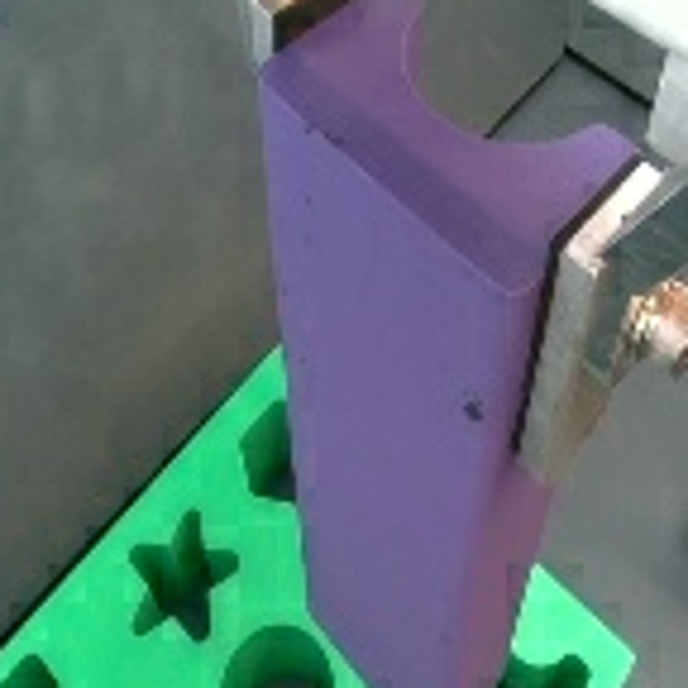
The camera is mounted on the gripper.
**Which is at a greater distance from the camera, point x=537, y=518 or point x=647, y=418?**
Point x=647, y=418

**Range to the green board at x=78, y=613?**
~354 millimetres

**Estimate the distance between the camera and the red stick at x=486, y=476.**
Not in the image

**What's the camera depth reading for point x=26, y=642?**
~348 millimetres

